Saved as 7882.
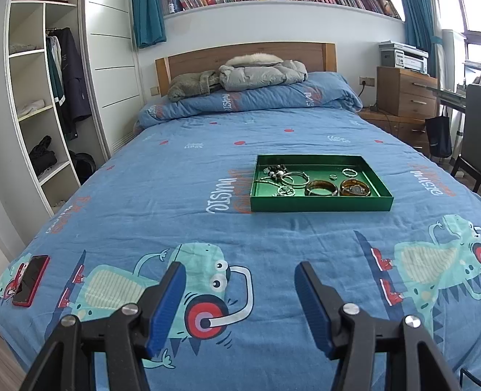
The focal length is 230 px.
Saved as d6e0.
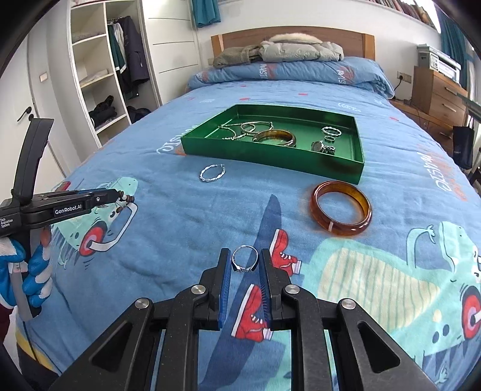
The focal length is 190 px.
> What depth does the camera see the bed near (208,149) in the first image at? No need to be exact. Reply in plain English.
The camera sees the bed near (208,149) in the first image at a depth of 79 cm.
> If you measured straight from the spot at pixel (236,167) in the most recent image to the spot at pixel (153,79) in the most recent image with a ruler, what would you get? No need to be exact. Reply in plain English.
A straight line from the spot at pixel (236,167) in the most recent image to the spot at pixel (153,79) in the most recent image would be 155 cm long.
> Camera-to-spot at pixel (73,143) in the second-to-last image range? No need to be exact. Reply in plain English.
From the lens, the spot at pixel (73,143) in the second-to-last image is about 133 cm away.
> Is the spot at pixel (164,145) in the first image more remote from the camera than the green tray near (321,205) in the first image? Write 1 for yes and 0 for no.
1
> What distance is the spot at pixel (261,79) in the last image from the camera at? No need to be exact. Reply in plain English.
The distance from the camera to the spot at pixel (261,79) in the last image comes out to 109 cm.
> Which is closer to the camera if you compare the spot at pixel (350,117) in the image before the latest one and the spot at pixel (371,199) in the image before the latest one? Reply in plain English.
When the spot at pixel (350,117) in the image before the latest one and the spot at pixel (371,199) in the image before the latest one are compared by distance to the camera, the closer is the spot at pixel (371,199) in the image before the latest one.
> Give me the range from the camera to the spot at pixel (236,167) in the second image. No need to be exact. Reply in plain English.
The spot at pixel (236,167) in the second image lies at roughly 27 cm from the camera.
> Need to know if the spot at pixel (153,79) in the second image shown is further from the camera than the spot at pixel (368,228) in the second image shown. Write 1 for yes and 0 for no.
1
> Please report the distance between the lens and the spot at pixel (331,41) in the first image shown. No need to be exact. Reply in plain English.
The distance from the camera to the spot at pixel (331,41) in the first image shown comes out to 152 cm.
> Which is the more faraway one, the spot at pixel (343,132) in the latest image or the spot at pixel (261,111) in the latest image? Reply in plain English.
Looking at the spot at pixel (343,132) in the latest image and the spot at pixel (261,111) in the latest image, the one further back is the spot at pixel (261,111) in the latest image.
